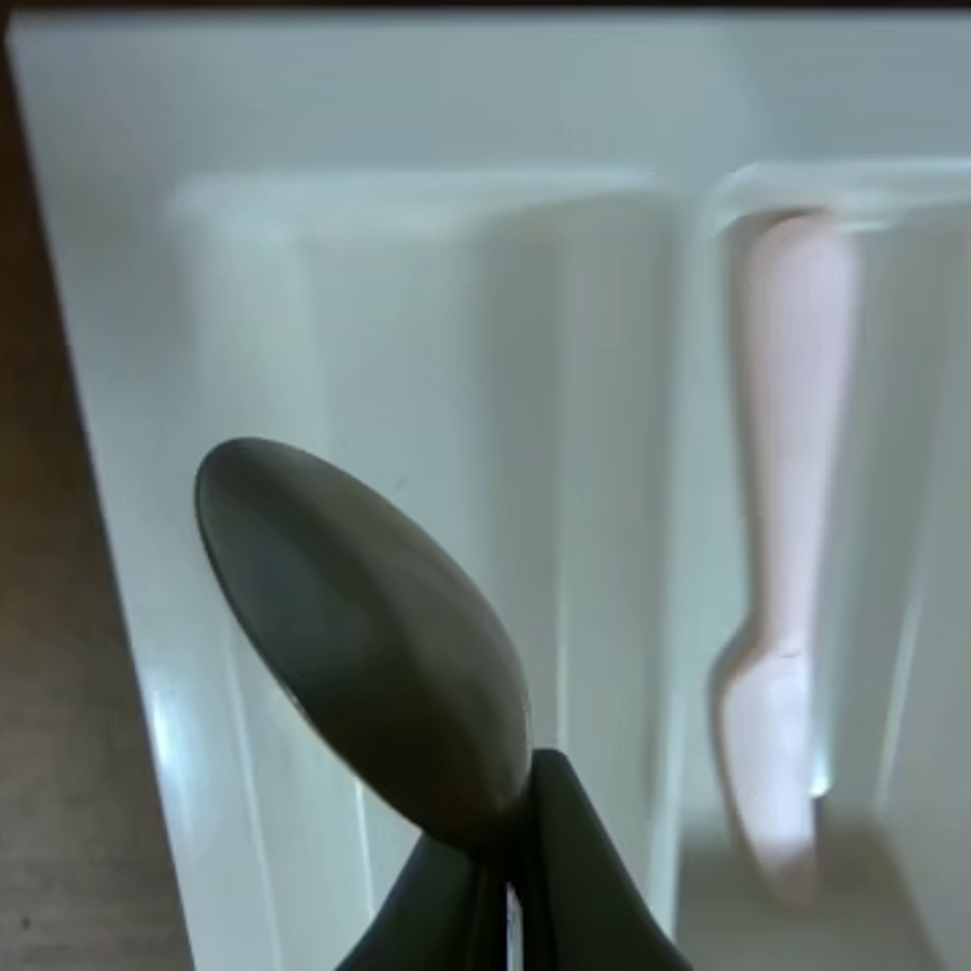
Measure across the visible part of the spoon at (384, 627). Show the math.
True size: about 1.9 cm
Edge pixels: (293, 701), (457, 569)
Size in the image = sqrt((457 - 293)^2 + (701 - 569)^2) = 211 px
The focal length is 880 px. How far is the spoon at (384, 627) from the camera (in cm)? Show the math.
Depth = focal length * true size / size in the image = 880 * 1.9 / 211 = 7.9 cm
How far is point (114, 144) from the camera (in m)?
0.122
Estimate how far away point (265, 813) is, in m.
0.168
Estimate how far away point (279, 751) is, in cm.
16.6
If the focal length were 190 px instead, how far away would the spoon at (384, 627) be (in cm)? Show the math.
Depth = focal length * true size / size in the image = 190 * 1.9 / 211 = 1.7 cm
